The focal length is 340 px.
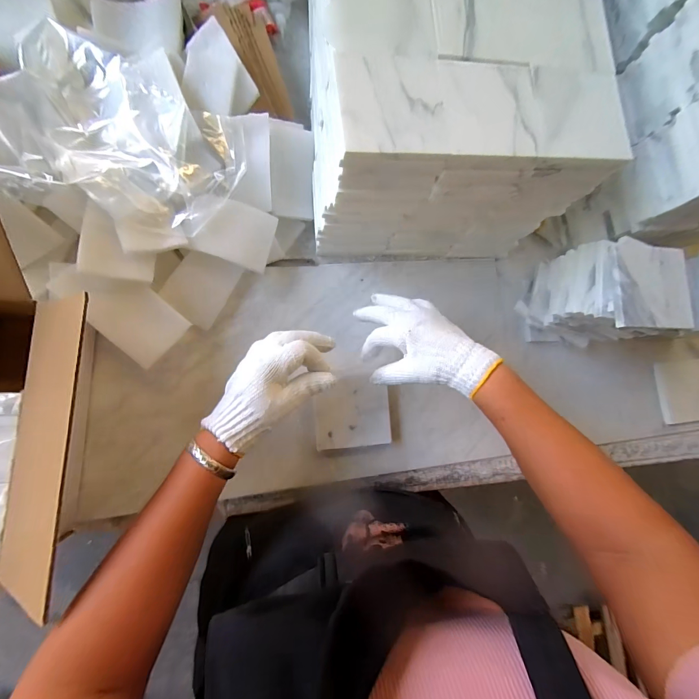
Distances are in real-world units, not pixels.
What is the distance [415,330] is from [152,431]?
354mm

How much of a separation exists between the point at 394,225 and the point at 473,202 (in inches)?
3.82

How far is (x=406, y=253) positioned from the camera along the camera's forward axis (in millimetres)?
523

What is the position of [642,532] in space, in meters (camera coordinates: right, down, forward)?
(0.233, 0.145, 0.273)

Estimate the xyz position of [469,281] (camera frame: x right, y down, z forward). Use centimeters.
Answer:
(18.8, -10.7, 53.8)

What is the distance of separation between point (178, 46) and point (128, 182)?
0.711 feet

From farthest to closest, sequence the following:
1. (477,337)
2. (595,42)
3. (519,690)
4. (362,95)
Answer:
(477,337) > (595,42) > (362,95) > (519,690)

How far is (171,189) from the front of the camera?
0.417 m

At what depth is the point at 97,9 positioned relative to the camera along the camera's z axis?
1.471ft

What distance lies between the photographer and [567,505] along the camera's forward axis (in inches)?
12.17

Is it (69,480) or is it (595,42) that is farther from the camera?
(69,480)

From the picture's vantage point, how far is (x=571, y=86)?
346 millimetres

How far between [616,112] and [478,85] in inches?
5.84

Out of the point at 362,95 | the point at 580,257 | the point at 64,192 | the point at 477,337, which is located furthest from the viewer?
the point at 477,337

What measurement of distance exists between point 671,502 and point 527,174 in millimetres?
1685

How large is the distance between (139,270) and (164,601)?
340 mm

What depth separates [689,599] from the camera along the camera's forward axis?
0.237 m

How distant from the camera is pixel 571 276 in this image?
455 mm

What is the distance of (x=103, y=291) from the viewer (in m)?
0.391

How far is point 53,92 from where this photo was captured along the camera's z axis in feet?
1.317

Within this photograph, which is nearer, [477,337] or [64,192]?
[64,192]

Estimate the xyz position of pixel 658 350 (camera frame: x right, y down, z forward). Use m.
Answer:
(0.518, 0.001, 0.576)

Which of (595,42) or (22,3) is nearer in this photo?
(595,42)
